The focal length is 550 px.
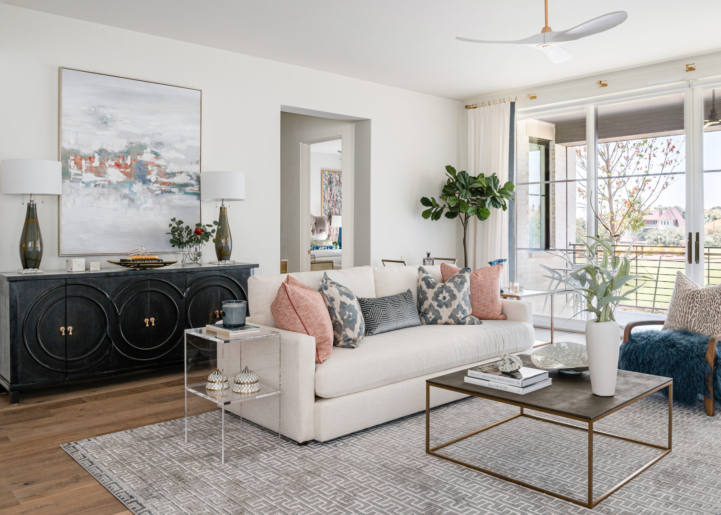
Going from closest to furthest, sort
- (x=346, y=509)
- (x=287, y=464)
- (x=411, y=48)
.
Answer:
(x=346, y=509) → (x=287, y=464) → (x=411, y=48)

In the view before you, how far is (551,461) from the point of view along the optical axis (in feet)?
8.87

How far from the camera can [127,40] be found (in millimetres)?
4539

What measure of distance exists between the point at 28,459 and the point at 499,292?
322cm

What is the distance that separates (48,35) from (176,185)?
1.44 m

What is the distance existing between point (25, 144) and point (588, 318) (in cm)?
578

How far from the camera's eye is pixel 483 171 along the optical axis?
276 inches

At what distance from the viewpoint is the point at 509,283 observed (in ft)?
22.2

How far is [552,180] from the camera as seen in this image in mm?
6613

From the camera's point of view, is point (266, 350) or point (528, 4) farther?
point (528, 4)

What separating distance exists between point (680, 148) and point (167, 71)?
5017mm

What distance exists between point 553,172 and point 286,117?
11.8 ft

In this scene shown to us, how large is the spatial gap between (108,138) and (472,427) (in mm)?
3520

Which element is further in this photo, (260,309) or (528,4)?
(528,4)

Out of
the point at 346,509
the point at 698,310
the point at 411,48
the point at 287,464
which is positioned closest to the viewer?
the point at 346,509

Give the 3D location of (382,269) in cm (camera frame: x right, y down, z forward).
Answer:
(16, 9, 411)

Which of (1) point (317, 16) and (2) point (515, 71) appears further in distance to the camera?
(2) point (515, 71)

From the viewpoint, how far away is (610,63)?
222 inches

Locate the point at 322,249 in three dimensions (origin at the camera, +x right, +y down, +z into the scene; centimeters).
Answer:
(-60, -13, 872)

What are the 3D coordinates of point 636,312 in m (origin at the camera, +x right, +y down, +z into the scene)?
(3.00, 0.60, 6.00)

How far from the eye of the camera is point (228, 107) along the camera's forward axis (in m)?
5.16

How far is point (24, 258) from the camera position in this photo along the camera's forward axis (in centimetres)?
381

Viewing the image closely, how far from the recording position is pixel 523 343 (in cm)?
414
